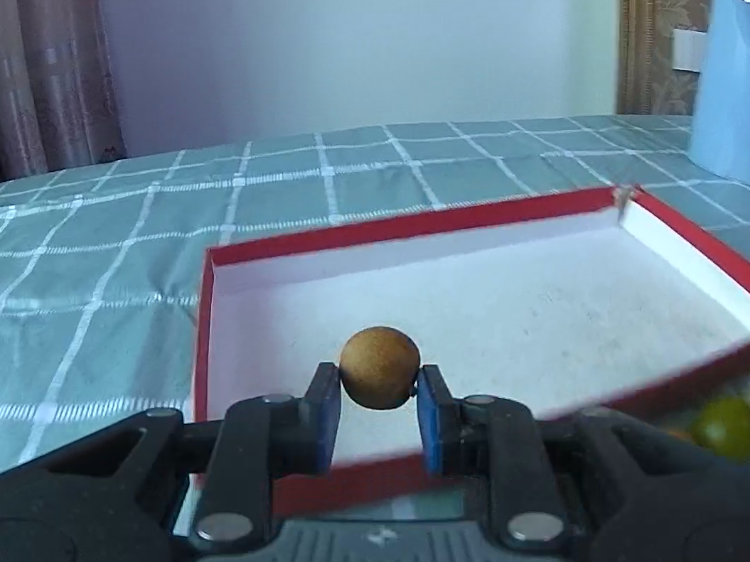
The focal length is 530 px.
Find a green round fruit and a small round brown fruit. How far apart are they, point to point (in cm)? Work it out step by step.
Green round fruit: pixel (725, 426), depth ~ 17.8 cm
Small round brown fruit: pixel (378, 359), depth ~ 14.1 cm
Offset across the image ~ 15.1 cm
Depth offset = 17.8 - 14.1 = 3.7 cm
Total distance = sqrt(offset across the image**2 + depth offset**2) = sqrt(15.1**2 + 3.7**2) = 15.5 cm
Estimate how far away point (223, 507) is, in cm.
6.5
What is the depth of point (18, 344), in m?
0.285
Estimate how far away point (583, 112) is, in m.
1.141
